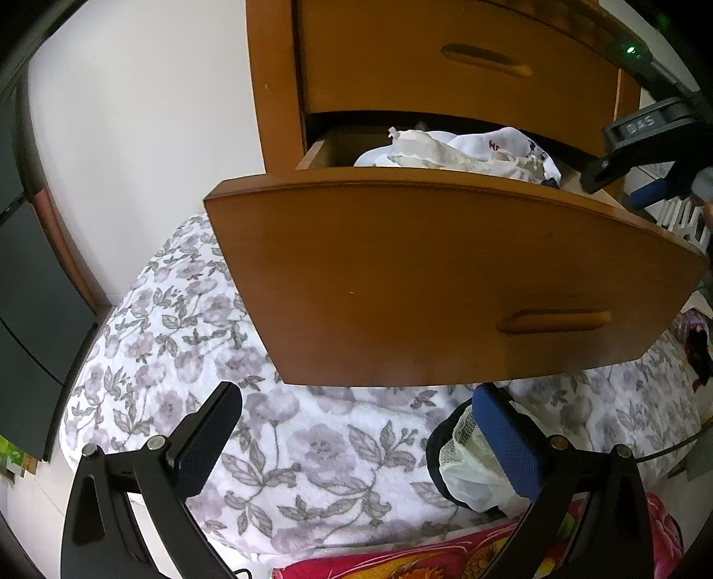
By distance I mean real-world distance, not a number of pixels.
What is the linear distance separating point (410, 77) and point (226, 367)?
40.7 centimetres

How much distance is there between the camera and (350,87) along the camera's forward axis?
0.658ft

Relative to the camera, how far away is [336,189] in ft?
0.288

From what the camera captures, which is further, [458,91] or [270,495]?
[270,495]

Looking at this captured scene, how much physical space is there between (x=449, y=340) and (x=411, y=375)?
4.2cm

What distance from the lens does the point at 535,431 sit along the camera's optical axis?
0.067m

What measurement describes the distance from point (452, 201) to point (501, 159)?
161 mm

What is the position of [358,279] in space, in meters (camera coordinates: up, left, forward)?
(0.011, -0.001, 0.117)

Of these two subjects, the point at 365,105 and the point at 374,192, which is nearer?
the point at 374,192

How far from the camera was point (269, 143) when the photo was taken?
0.236 metres

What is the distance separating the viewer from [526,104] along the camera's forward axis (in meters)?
0.188

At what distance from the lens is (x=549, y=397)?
0.932ft

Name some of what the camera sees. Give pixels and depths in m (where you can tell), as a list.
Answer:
- red patterned cloth (401, 566)
- wooden chest (276, 89): 0.194 m
- grey-flowered blanket (187, 339): 0.370 m

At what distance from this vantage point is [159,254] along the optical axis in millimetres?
548

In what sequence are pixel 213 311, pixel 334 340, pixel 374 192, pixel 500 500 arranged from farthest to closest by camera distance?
pixel 213 311
pixel 500 500
pixel 334 340
pixel 374 192

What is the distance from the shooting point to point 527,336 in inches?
5.72

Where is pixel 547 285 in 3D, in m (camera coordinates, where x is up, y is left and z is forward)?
(0.010, -0.097, 0.114)

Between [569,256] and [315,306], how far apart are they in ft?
0.419
